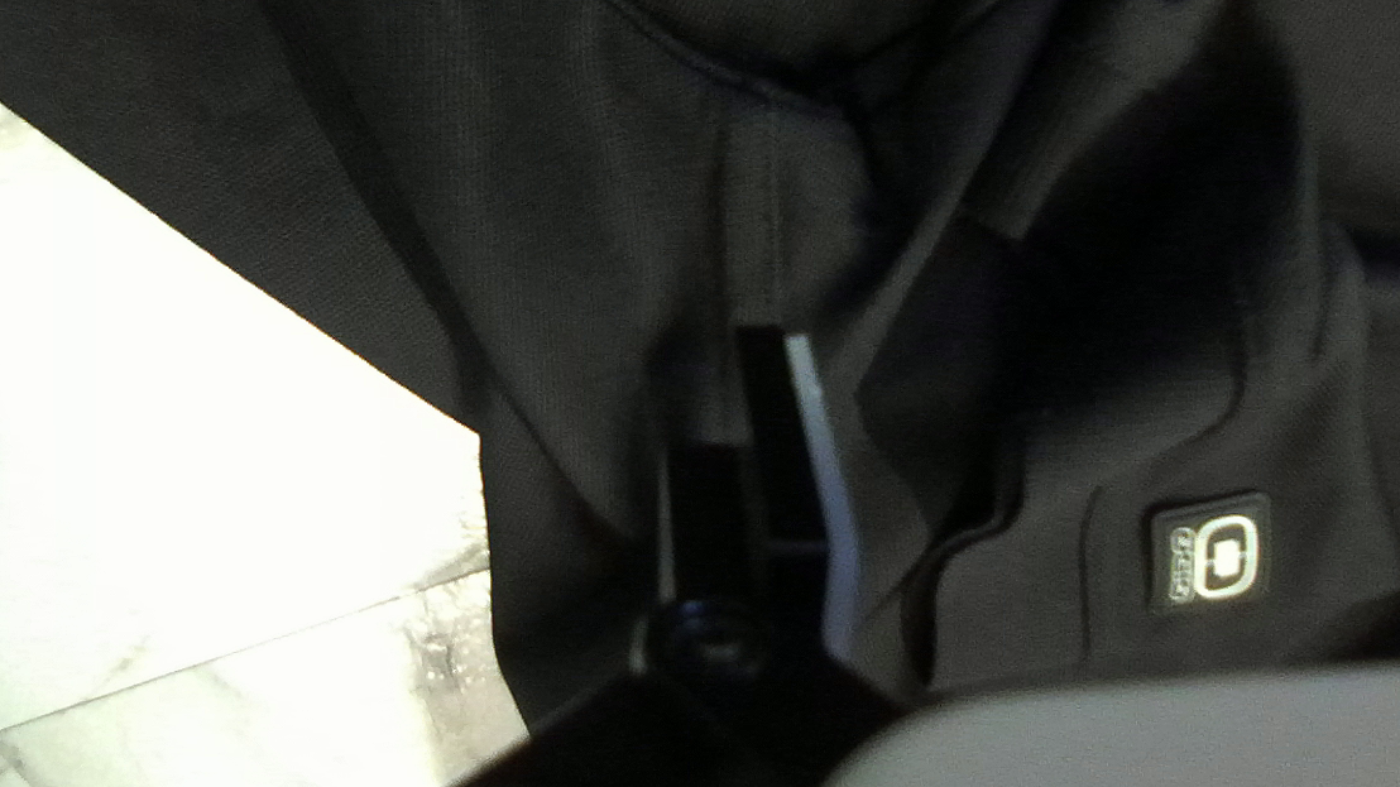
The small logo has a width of 21 millimeters.
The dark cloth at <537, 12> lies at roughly 187 millimeters from the camera.
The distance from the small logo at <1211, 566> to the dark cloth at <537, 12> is 156 millimeters.
